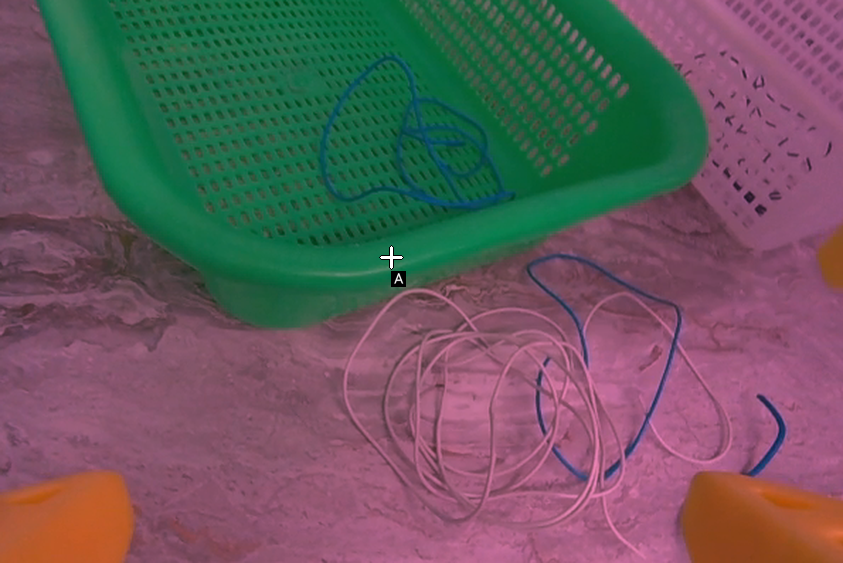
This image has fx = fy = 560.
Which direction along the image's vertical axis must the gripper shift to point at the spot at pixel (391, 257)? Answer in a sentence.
For the fingers to point right at the spot at pixel (391, 257), the wrist-cam view says move up.
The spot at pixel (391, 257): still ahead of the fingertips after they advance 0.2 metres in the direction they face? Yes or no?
No
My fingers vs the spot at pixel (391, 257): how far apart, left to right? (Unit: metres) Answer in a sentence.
Compared with the fingertips, the spot at pixel (391, 257) sits off to the side by 0.004 metres left.
